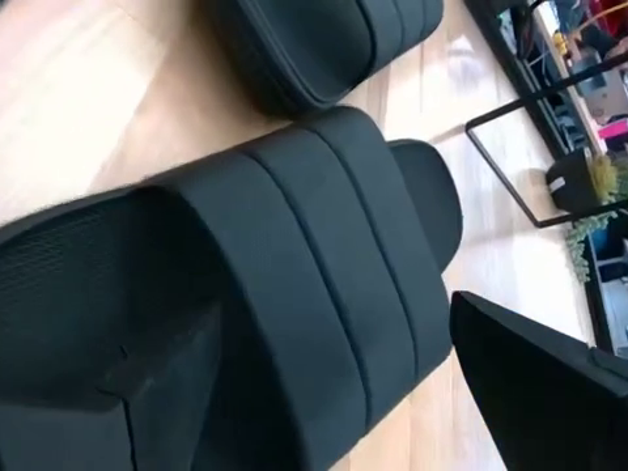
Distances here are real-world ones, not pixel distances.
Point (68, 41) and point (93, 264) sit about 74 mm from each other.
Of point (321, 393) and point (554, 302), the one sitting further away is point (554, 302).
In this image, the depth of point (308, 254) is roughly 110 mm.
The distance between the camera and point (68, 41) comes out to 129 mm.
From point (283, 348) to point (554, 302) it is 543 mm.
The scene depth at point (93, 264) is 111 mm.
